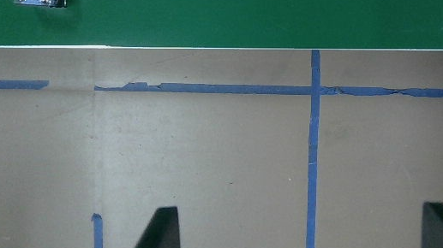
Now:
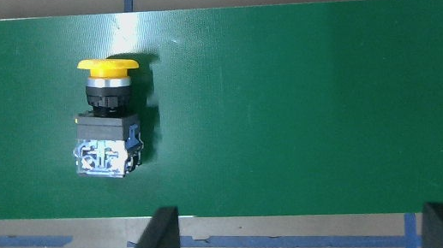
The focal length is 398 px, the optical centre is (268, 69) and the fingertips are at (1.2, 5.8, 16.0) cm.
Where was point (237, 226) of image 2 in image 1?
[183, 75]
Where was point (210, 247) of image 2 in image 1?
[161, 91]
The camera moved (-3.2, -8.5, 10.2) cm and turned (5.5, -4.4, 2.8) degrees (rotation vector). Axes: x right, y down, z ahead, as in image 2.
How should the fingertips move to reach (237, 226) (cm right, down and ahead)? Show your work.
Same point in image 1: (183, 75)
Lens distortion: small
Without the rotation = (183, 75) rotated by (-5.5, 4.4, -2.8) degrees = (215, 116)
Disparity in y = 116 - 226 = -110 px
Pixels from centre = 116 - 69 = 47 px
Depth = (focal length * move down - pixels from centre * move ahead) / disparity = (398 * (-8.5) - 47 * 10.2) / (-110) = (-3383 - 479.4) / (-110) = -3862.4 / (-110) = 35.1 cm
Right of the camera = (x - centre x) * depth / focal length = (237 - 268) * 35.1 / 398 = -2.7 cm
Down from the camera = (y - centre y) * depth / focal length = (226 - 69) * 35.1 / 398 = 13.8 cm
Offset = (right, down, depth) - fingertips = (-2.7, 13.8, 35.1) - (1.2, 5.8, 16.0) = (-3.9, 8.0, 19.1) cm
Between the fingers? no
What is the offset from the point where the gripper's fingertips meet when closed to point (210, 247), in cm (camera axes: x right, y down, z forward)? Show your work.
Same point in image 1: (161, 91)
Lens distortion: small
Without the rotation = (161, 91) rotated by (-5.5, 4.4, -2.8) degrees = (194, 133)
Disparity in y = 133 - 247 = -114 px
Pixels from centre = 133 - 69 = 64 px
Depth = (focal length * move down - pixels from centre * move ahead) / disparity = (398 * (-8.5) - 64 * 10.2) / (-114) = (-3383 - 652.8) / (-114) = -4035.8 / (-114) = 35.4 cm
Right of the camera = (x - centre x) * depth / focal length = (210 - 268) * 35.4 / 398 = -5.2 cm
Down from the camera = (y - centre y) * depth / focal length = (247 - 69) * 35.4 / 398 = 15.8 cm
Offset = (right, down, depth) - fingertips = (-5.2, 15.8, 35.4) - (1.2, 5.8, 16.0) = (-6.4, 10.0, 19.4) cm
Between the fingers? no
